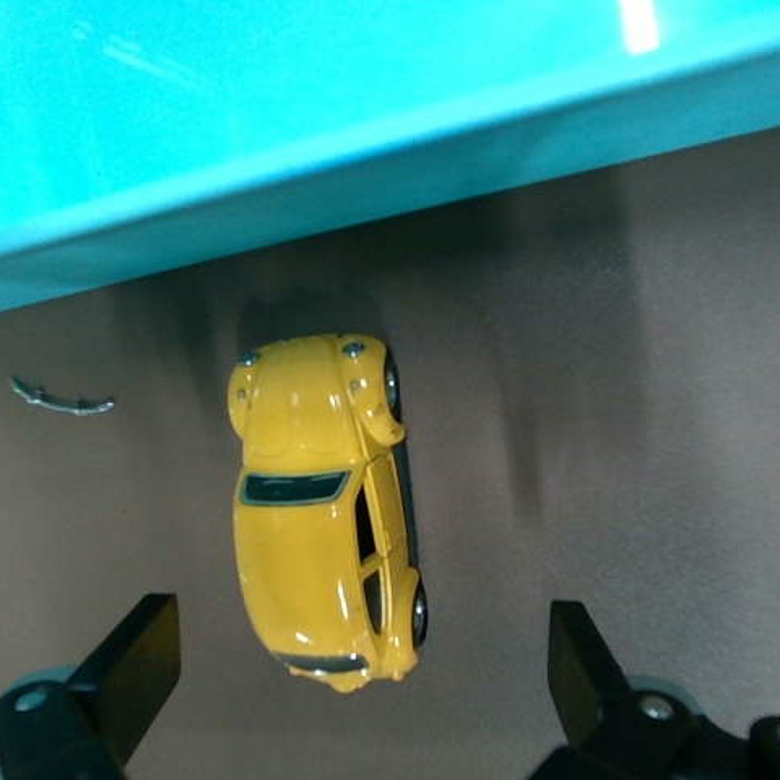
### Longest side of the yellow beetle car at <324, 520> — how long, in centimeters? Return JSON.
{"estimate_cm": 10.1}

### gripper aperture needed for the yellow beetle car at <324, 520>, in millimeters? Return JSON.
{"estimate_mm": 50}

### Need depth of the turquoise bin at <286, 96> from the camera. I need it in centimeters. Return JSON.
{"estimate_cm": 18.1}

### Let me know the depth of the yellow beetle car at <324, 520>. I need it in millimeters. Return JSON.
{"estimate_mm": 160}

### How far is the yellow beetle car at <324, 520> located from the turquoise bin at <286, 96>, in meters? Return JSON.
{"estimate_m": 0.121}

